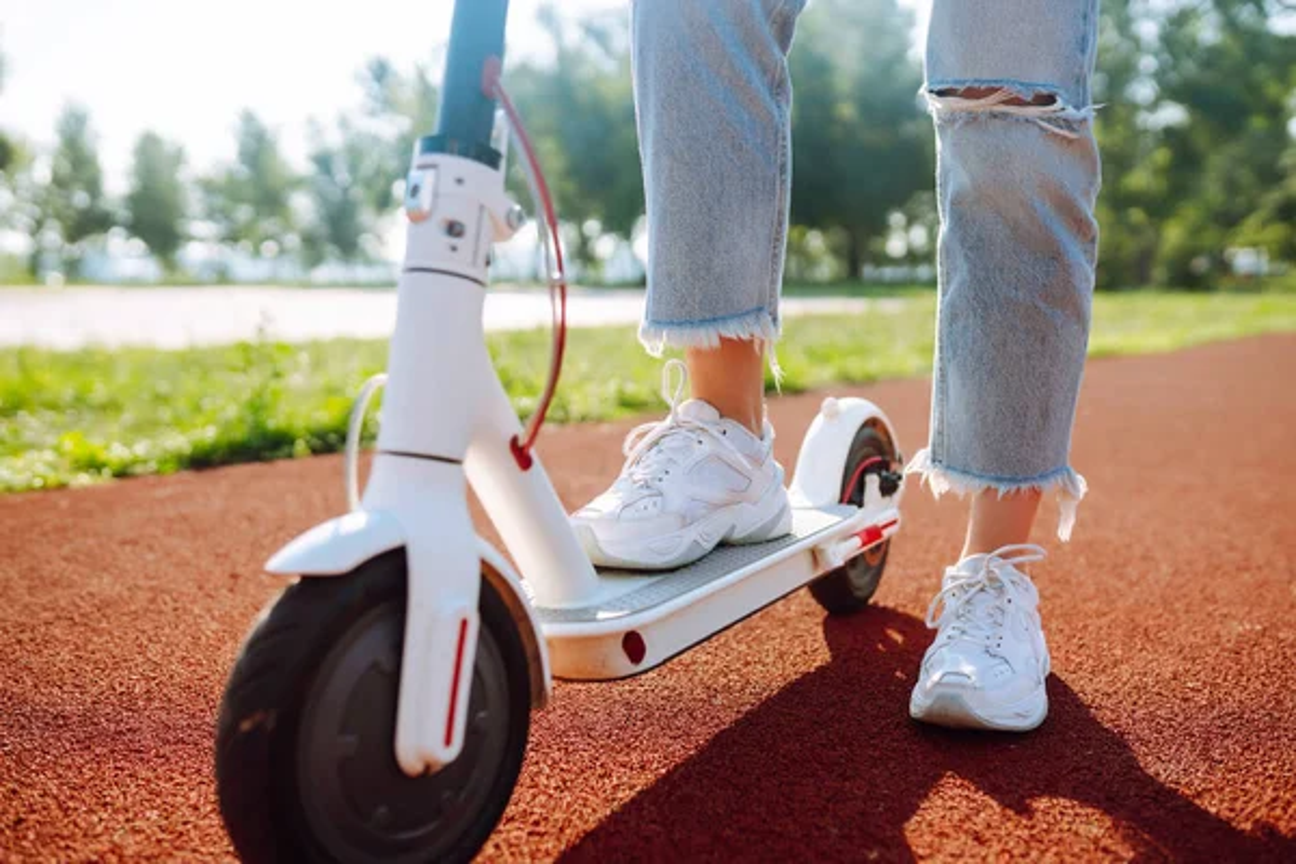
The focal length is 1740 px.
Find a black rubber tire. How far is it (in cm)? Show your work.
Position in the image: (869, 562)
Endpoints: (845, 614), (875, 422)
Size in the image = √((875 - 845)² + (614 - 422)²) = 194 px
True size ≈ 21.7 cm
Distance = focal length · true size / size in the image = 1740 · 21.7 / 194 = 194.6 cm
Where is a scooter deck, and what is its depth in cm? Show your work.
Position in the image: (696, 597)
Endpoints: (549, 657), (895, 510)
Size in the image = √((895 - 549)² + (657 - 510)²) = 376 px
True size ≈ 32.2 cm
Distance = focal length · true size / size in the image = 1740 · 32.2 / 376 = 149.0 cm
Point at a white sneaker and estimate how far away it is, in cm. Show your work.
Position in the image: (685, 489)
Endpoints: (582, 543), (772, 446)
Size in the image = √((772 - 582)² + (543 - 446)²) = 213 px
True size ≈ 19.7 cm
Distance = focal length · true size / size in the image = 1740 · 19.7 / 213 = 160.9 cm
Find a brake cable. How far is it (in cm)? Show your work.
Position in the image: (551, 258)
Endpoints: (495, 59), (530, 465)
Size in the image = √((530 - 495)² + (465 - 59)²) = 408 px
True size ≈ 31.0 cm
Distance = focal length · true size / size in the image = 1740 · 31.0 / 408 = 132.2 cm
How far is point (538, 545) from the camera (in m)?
1.419
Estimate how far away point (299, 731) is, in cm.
118.2
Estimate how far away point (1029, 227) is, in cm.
157.2
